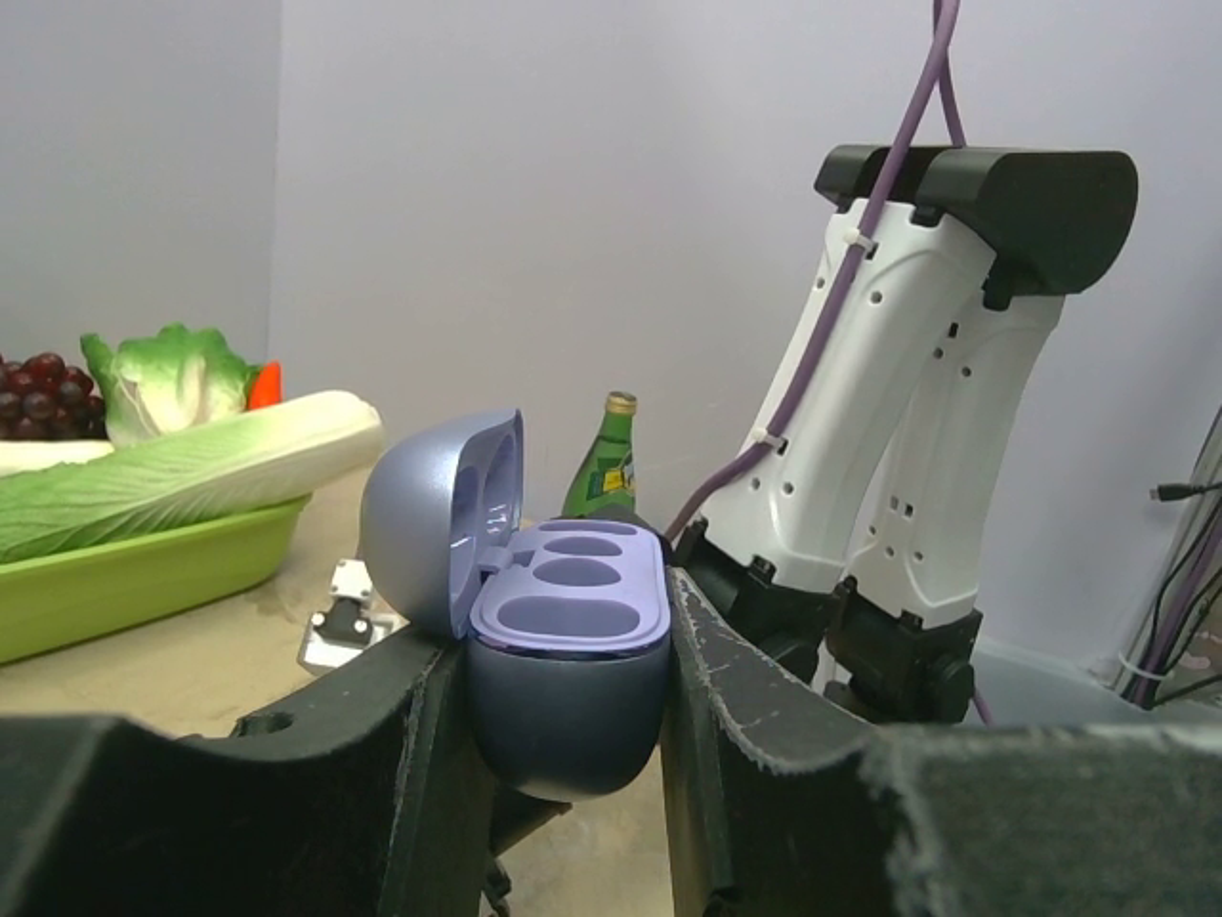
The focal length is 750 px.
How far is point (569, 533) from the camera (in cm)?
15.1
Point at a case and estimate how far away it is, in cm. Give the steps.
Position in the image: (558, 606)
Endpoints: (430, 430), (644, 763)
Size in the image = √((644 - 430)² + (763 - 430)²) = 396 px
Real size ≈ 6.1 cm
Depth = focal length · real size / size in the image = 750 · 6.1 / 396 = 11.6 cm
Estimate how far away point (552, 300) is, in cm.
80.8
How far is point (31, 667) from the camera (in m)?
0.461
